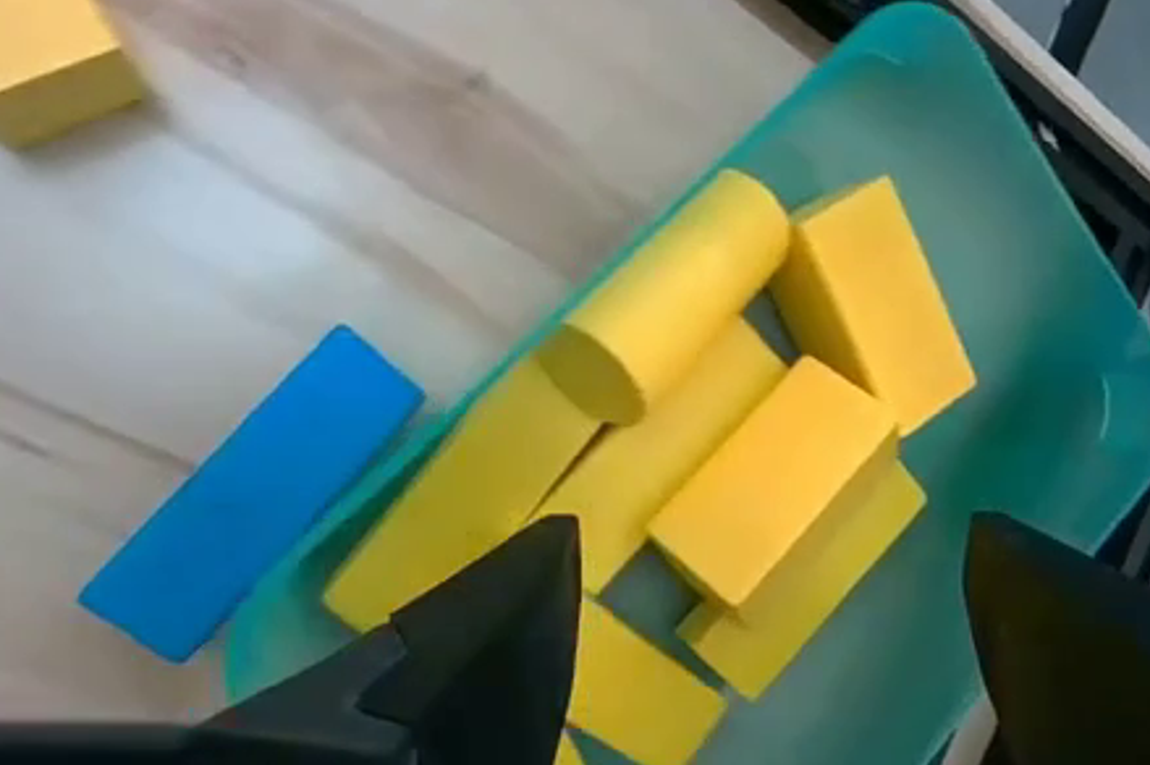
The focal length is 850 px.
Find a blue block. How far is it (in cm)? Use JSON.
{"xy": [250, 491], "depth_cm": 17.6}
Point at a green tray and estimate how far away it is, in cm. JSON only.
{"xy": [1070, 326], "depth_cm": 21.9}
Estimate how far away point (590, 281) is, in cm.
21.3
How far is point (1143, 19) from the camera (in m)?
1.361
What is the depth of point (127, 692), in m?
0.183
